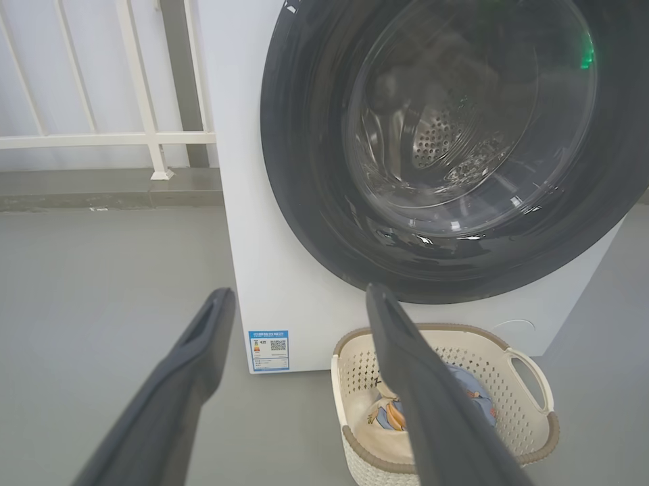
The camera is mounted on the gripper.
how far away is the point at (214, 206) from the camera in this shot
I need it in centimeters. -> 107.7 cm
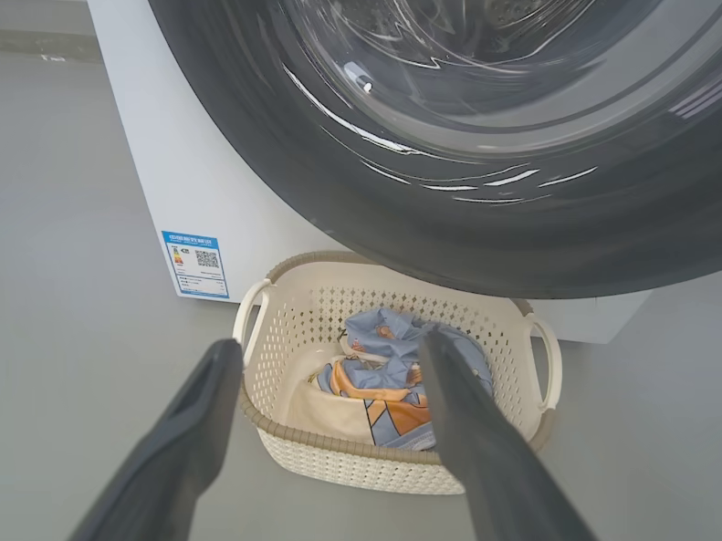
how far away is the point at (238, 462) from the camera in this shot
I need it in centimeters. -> 45.4 cm
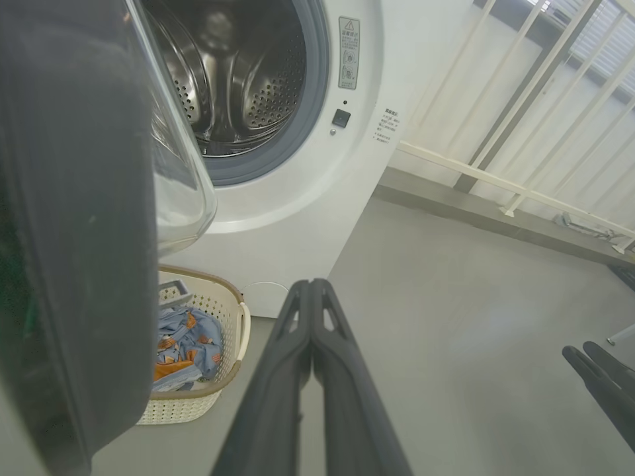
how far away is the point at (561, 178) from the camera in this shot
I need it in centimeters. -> 148.8 cm
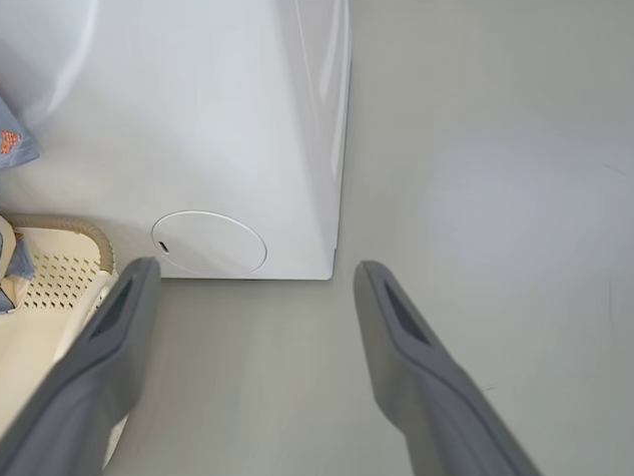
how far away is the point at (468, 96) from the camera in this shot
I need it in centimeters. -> 60.7 cm
